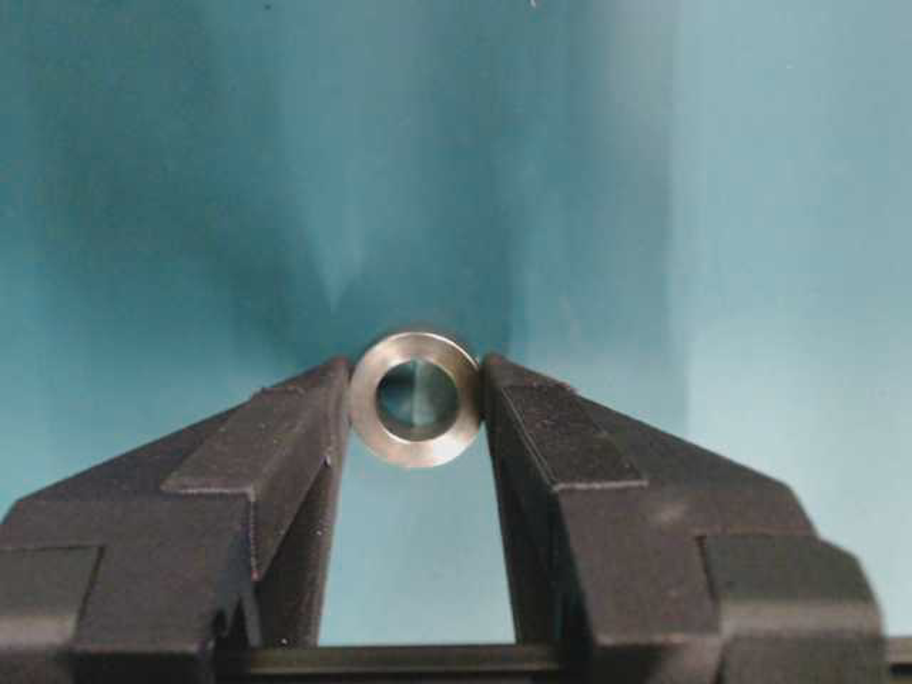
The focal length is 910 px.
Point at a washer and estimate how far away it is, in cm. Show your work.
Location: (403, 445)
Endpoints: (412, 329), (417, 466)
Apparent size = sqrt((417 - 412)**2 + (466 - 329)**2) = 137 px
Physical size ~ 2.4 cm
Distance = focal length * physical size / apparent size = 910 * 2.4 / 137 = 15.9 cm
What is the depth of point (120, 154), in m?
0.158
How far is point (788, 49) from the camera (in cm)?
15.8
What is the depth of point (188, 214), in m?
0.159
